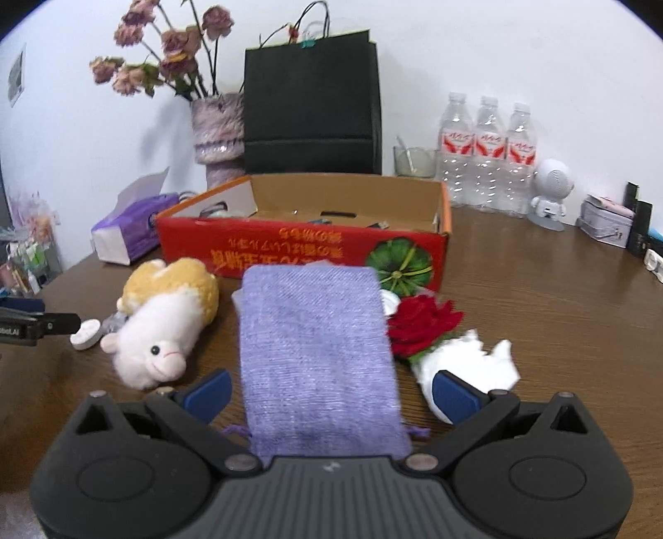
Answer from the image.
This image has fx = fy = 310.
How much distance lies between the surface at (x=298, y=64) and the surface at (x=99, y=122), point to point?
a: 0.848 metres b: 1.828 metres c: 0.393 metres
Answer: a
How far is the surface at (x=483, y=168) from where the picture was taken?
a: 0.483 metres b: 0.289 metres c: 0.808 metres d: 0.172 metres
Answer: a
ok so the surface at (x=407, y=154) and the surface at (x=99, y=122), which one is further away from the camera in this shot
a: the surface at (x=407, y=154) b: the surface at (x=99, y=122)
Answer: b
